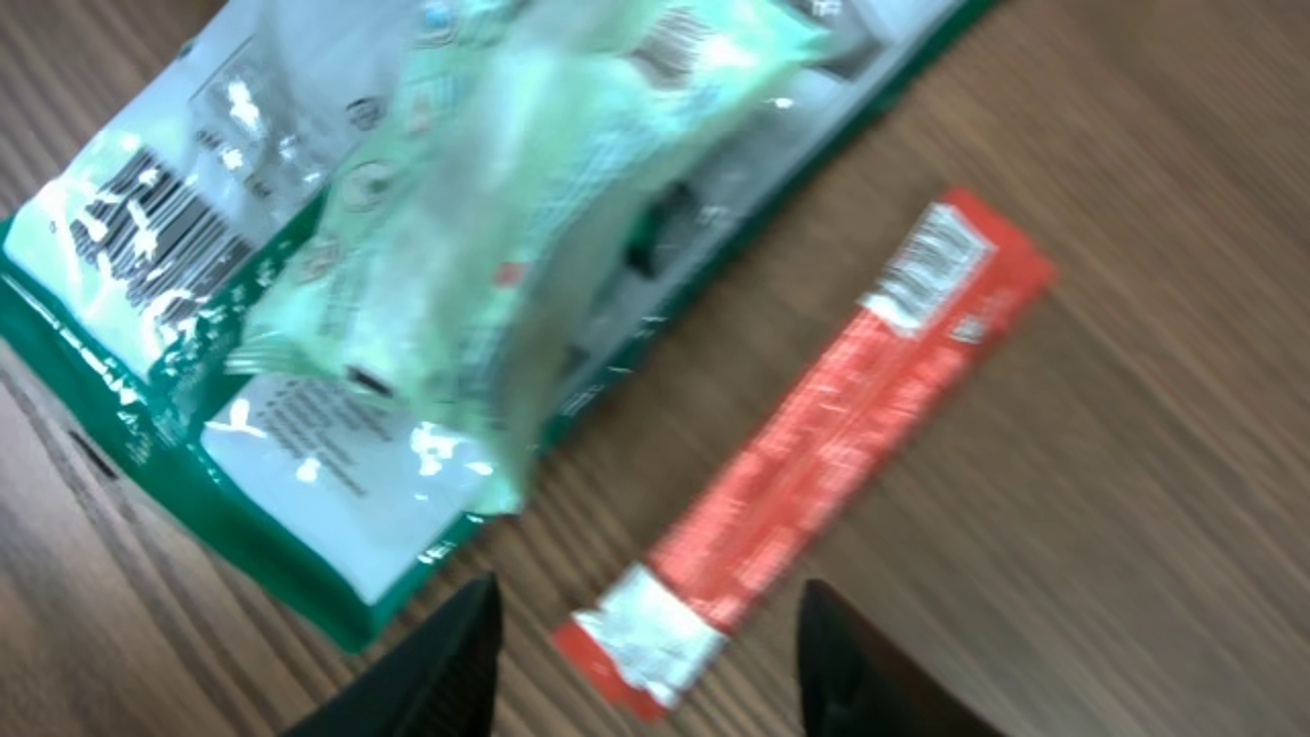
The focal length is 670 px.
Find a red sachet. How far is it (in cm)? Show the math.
Position in the image: (821, 461)
Opposite edges: (596, 691), (1008, 222)
Apparent span = √((1008 - 596)² + (691 - 222)²) = 624 px
True span ≈ 15.7 cm
Depth = focal length · true span / apparent span = 670 · 15.7 / 624 = 16.9 cm
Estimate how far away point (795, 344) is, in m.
0.17
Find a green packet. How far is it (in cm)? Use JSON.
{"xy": [410, 267], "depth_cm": 12.5}
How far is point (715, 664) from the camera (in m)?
0.17
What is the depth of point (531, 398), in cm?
13.8
